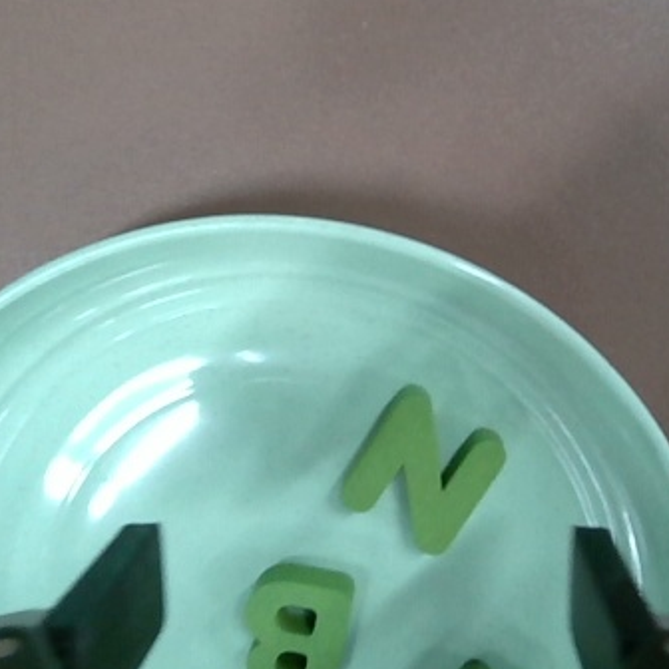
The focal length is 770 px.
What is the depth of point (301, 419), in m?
0.186
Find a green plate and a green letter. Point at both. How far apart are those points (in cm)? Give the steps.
Green plate: at (190, 377), depth: about 18.3 cm
Green letter: at (401, 441), depth: about 18.2 cm
Offset in the image plane: about 5.2 cm
Depth offset = 18.3 - 18.2 = 0.1 cm
Total distance = sqrt(offset in the image plane^2 + depth offset^2) = sqrt(5.2^2 + 0.1^2) = 5.2 cm
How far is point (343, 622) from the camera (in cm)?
18.5
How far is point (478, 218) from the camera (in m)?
0.184
